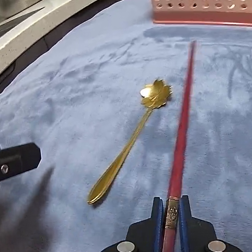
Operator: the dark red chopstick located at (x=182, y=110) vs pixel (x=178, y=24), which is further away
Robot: pixel (x=178, y=24)
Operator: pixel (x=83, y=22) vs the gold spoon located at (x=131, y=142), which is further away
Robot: pixel (x=83, y=22)
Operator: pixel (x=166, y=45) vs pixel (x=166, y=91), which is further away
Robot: pixel (x=166, y=45)
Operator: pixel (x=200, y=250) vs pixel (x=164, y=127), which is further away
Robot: pixel (x=164, y=127)
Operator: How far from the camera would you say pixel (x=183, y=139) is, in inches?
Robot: 6.1
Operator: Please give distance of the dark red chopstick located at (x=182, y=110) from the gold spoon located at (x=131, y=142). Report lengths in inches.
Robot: 1.9
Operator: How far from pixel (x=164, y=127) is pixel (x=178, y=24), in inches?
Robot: 8.7
